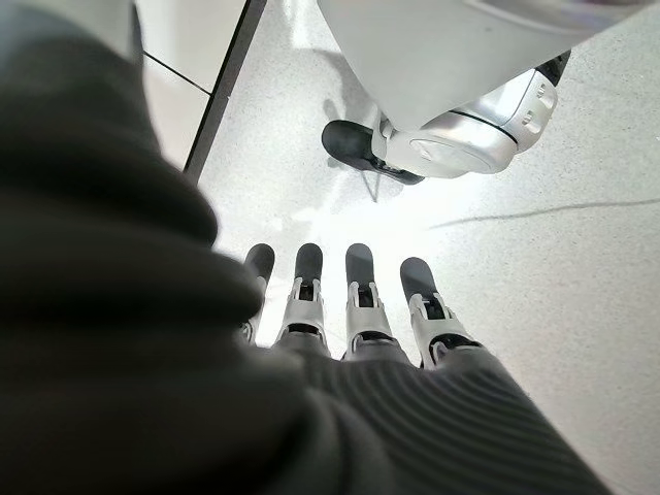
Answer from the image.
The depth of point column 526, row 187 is 51.9 centimetres.
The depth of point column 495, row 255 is 54.9 centimetres.
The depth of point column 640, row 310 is 51.2 centimetres.
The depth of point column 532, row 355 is 56.3 centimetres.
